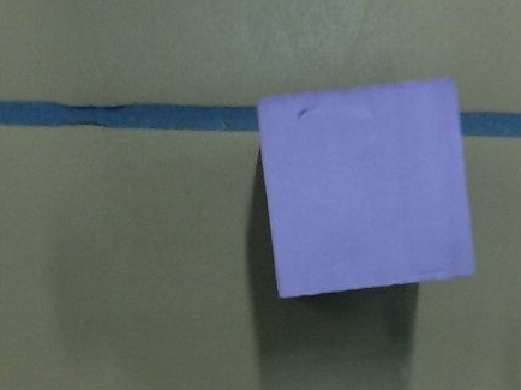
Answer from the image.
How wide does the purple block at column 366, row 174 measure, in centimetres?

6.7 cm

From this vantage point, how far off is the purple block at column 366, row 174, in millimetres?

190 mm

